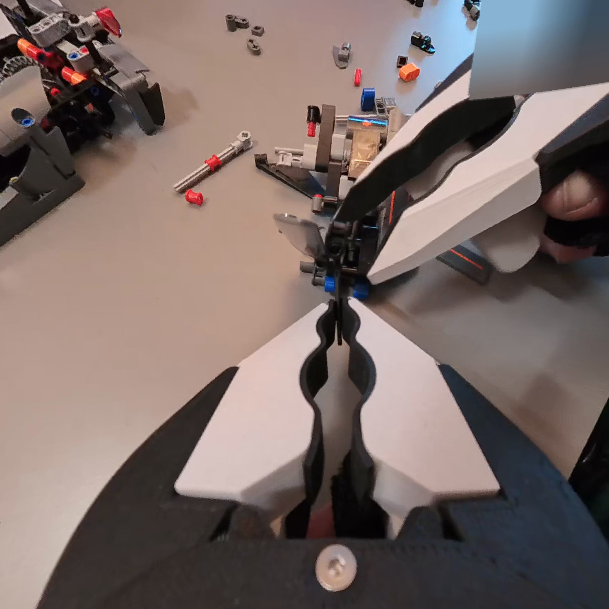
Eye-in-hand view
1. Does the small sub-assembly near column 343, row 250 sit beyond the 0.36 m mark from the camera?
no
2. Which of these is closer to the viewer: the grey table near column 134, row 326 or pixel column 146, row 223?
grey table near column 134, row 326
3. Let me know the depth of pixel column 267, row 384. Give it in m. Number only.
0.088
